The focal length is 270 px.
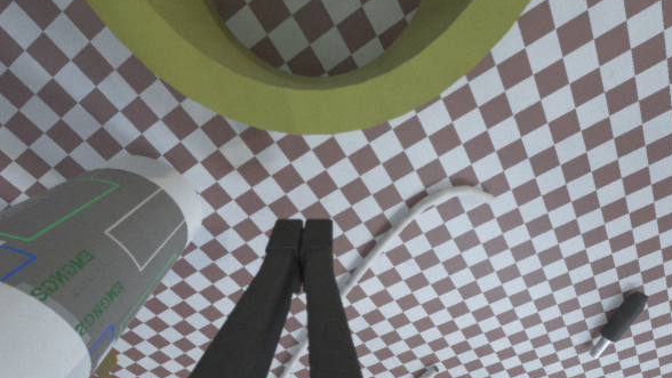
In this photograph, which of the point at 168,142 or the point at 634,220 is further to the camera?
the point at 634,220

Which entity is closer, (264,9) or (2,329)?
(2,329)

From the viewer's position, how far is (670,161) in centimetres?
12.3

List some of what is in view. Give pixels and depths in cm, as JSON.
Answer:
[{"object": "plug", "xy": [620, 321], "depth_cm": 15.8}, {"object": "bottle", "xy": [69, 274], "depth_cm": 6.4}]

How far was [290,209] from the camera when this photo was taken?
0.415 feet

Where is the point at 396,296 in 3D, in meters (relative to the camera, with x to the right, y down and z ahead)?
(0.033, 0.060, 0.152)

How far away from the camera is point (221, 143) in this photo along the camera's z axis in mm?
112

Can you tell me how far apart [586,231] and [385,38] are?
0.134m

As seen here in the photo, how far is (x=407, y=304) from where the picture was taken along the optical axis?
0.155m

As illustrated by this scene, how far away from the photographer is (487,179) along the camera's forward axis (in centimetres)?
12.4

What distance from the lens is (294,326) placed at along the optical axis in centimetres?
16.0

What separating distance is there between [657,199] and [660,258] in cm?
4.0

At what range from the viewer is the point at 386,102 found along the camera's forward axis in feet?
0.200

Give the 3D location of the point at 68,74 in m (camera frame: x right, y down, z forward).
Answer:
(-0.100, -0.042, 0.099)

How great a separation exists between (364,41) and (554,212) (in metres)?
0.118

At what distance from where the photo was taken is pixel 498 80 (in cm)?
10.6

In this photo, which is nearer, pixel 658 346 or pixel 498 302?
pixel 498 302

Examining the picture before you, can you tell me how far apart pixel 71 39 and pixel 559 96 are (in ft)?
0.595
